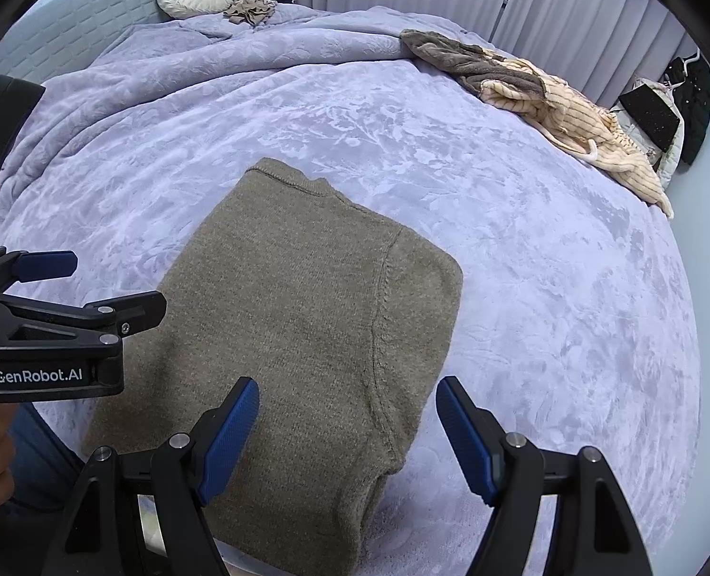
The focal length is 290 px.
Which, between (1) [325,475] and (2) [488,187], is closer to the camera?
(1) [325,475]

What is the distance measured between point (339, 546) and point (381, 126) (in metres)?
0.458

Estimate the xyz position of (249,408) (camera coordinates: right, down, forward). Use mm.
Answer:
(-40, 46, 100)

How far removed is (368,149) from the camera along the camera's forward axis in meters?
0.346

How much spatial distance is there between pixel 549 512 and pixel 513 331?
0.576 feet

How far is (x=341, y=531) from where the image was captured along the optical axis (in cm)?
12.0

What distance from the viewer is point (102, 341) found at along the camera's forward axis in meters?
0.064

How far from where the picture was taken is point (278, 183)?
10.67 inches

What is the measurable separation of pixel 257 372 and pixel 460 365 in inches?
5.98

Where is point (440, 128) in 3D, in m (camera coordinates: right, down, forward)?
(0.133, -0.248, 0.389)

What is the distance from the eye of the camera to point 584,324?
0.832ft

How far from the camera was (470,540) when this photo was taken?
144mm

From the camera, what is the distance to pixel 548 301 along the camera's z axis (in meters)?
0.260

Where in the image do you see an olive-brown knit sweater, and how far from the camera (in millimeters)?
[306, 324], 184 millimeters

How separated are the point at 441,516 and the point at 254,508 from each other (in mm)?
129

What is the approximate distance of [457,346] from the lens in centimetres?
22.4

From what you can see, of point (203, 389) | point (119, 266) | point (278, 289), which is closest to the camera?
point (203, 389)

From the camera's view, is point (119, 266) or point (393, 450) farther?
point (119, 266)
